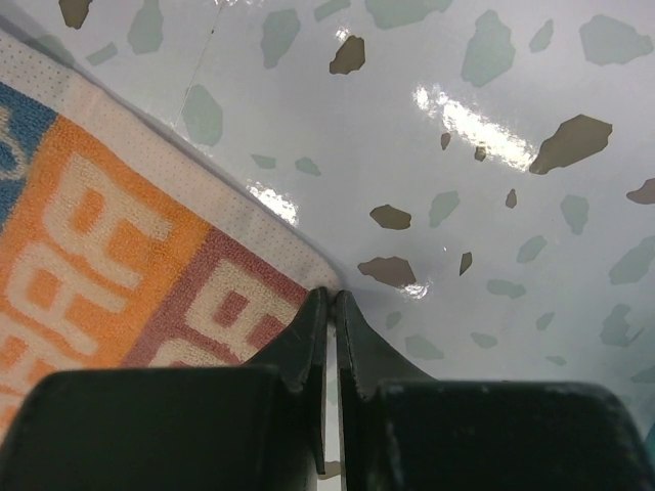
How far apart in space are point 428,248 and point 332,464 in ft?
0.375

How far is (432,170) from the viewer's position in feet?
0.428

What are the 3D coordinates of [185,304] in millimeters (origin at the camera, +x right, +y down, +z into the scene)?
(-57, 20, 154)

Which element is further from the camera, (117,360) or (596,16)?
(117,360)

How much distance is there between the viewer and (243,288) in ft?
0.494

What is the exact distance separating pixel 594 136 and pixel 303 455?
0.124 meters

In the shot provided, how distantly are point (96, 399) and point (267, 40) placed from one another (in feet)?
0.373

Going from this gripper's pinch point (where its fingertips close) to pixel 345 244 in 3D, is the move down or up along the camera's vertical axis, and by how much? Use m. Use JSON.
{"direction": "up", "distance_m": 0.020}

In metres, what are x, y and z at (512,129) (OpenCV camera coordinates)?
(0.055, -0.038, 0.124)

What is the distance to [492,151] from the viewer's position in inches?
4.99

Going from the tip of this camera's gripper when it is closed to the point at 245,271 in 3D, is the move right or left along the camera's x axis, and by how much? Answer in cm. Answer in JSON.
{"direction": "left", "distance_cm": 3.2}

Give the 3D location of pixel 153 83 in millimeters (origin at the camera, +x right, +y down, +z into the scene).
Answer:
(-57, -53, 125)

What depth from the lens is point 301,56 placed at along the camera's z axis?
0.119 metres

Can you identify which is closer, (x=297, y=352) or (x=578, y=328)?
(x=297, y=352)

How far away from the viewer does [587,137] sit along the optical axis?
0.123m

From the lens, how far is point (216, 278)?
149mm

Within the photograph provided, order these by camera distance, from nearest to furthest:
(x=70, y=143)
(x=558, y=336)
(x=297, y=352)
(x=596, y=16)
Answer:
(x=297, y=352) → (x=596, y=16) → (x=70, y=143) → (x=558, y=336)

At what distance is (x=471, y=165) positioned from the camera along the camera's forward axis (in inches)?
5.07

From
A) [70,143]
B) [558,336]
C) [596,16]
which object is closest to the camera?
[596,16]

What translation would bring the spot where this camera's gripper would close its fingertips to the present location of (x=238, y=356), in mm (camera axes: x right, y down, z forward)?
(-38, 24, 13)

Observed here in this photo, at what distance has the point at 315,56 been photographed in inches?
4.69

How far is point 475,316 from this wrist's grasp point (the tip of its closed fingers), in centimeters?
5.5

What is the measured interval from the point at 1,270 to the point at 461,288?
174 millimetres

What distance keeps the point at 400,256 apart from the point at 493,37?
0.239 ft

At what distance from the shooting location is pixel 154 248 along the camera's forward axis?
0.145 meters

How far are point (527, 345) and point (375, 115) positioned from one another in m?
0.105
